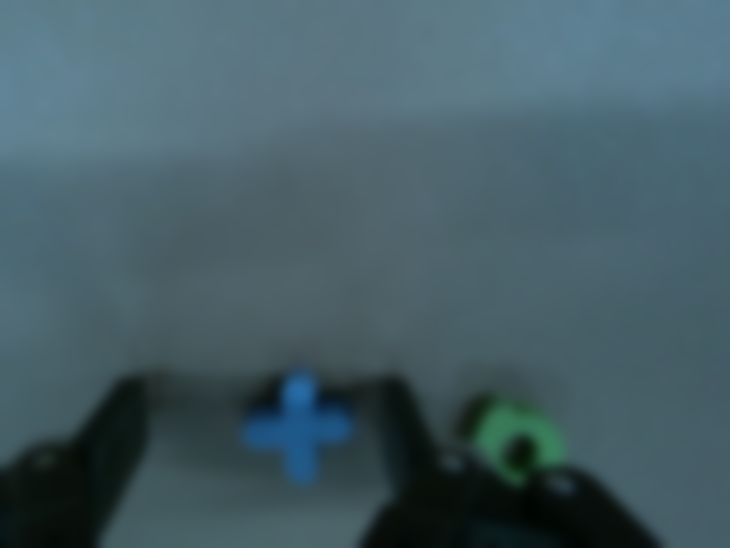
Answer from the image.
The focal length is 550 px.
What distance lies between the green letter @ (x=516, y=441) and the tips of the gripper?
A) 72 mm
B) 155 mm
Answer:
A
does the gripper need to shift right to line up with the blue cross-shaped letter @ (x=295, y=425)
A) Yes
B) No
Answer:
A
